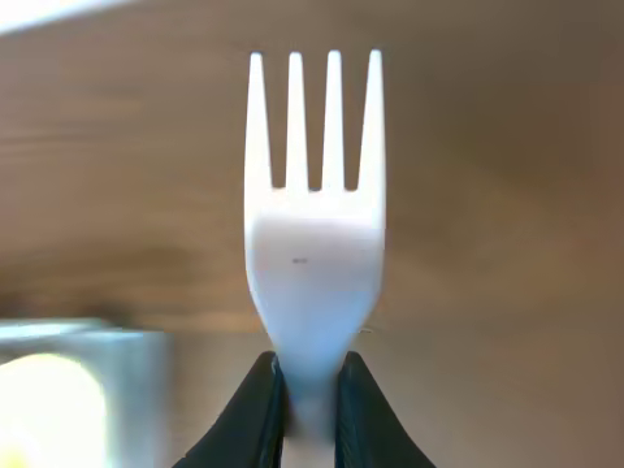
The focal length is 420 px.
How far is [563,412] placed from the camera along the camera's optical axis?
0.284 meters

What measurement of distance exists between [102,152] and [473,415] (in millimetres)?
382

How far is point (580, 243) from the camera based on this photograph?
0.977 feet

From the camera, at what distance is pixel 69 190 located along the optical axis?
0.392 meters

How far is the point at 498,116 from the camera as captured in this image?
322 mm

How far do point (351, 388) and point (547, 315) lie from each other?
0.886 ft

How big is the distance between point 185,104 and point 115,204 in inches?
4.37

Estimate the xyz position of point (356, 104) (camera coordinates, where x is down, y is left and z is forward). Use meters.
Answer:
(-0.106, -0.037, 0.345)

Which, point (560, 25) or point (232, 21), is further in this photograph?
point (232, 21)

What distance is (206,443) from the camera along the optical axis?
6.2 cm

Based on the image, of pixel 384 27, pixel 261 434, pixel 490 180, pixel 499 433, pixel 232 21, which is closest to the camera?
pixel 261 434

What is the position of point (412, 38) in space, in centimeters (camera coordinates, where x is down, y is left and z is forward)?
(-16.0, -8.2, 34.5)

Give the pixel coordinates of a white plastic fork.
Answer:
(312,221)

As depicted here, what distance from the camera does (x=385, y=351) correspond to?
314mm

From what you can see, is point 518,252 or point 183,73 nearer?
point 518,252

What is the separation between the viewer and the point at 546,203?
0.306 m

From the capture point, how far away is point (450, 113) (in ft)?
1.081

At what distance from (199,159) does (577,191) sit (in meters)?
0.299
